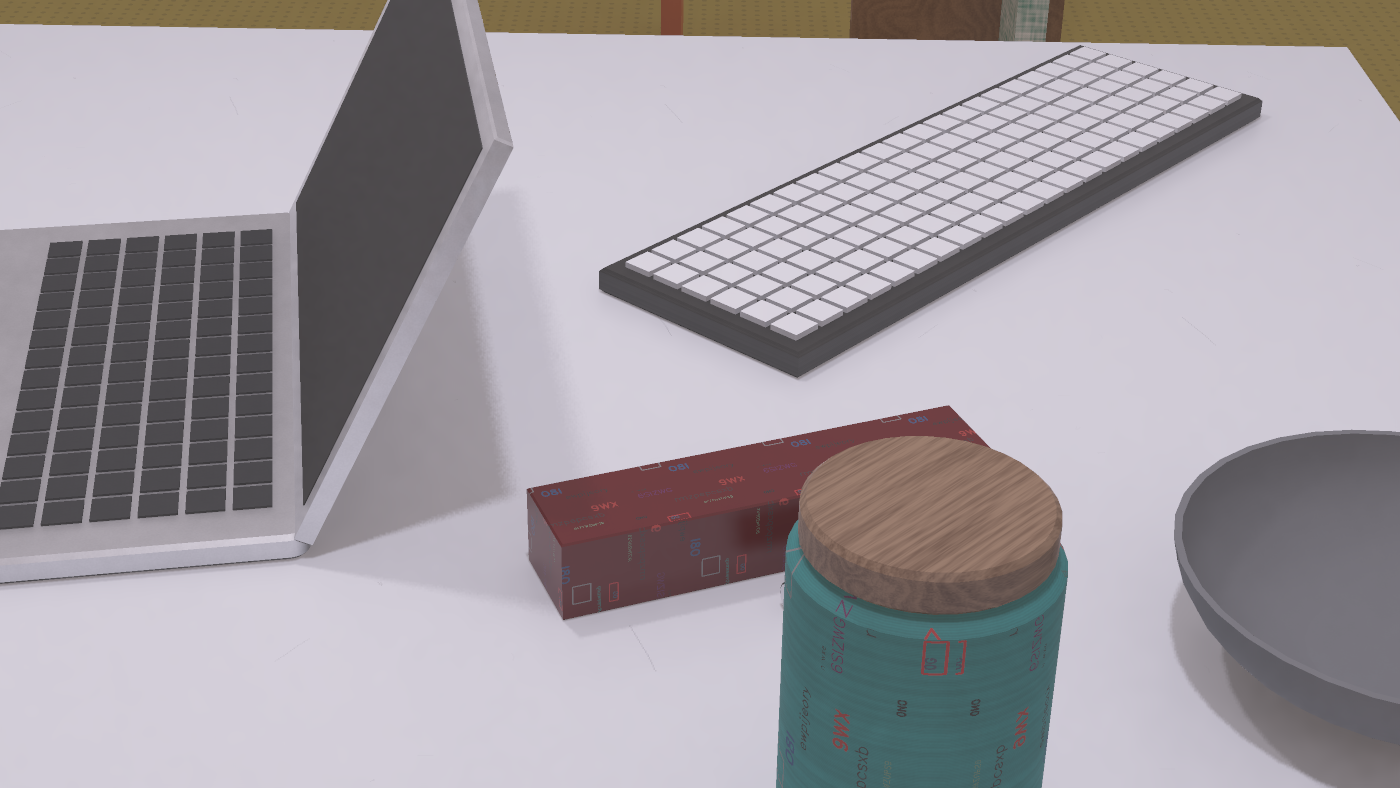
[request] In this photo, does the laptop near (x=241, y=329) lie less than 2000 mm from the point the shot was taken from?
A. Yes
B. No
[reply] A
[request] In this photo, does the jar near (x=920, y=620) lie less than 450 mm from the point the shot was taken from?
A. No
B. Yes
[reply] A
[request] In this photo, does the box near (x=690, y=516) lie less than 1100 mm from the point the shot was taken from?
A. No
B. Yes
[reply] B
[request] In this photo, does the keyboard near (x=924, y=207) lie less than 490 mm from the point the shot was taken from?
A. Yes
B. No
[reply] B
